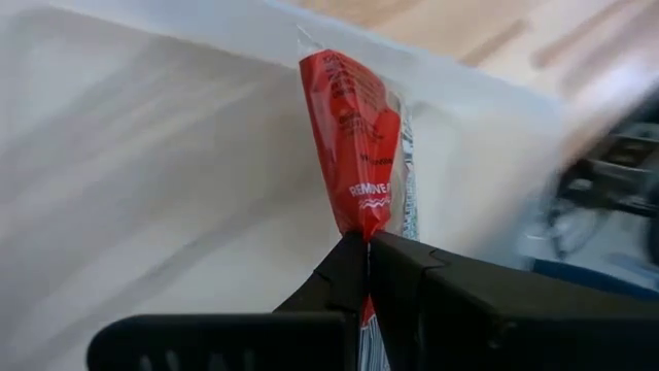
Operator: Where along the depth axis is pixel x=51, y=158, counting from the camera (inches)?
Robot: ~5.4 in
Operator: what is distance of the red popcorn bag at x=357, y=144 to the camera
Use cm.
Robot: ~10.9 cm
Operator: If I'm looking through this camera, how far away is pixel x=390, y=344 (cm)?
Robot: ~7.7 cm
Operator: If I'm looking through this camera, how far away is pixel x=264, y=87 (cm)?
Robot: ~17.2 cm
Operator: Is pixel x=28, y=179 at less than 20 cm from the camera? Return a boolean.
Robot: True
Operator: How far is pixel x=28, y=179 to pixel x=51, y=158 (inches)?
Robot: ~0.5 in
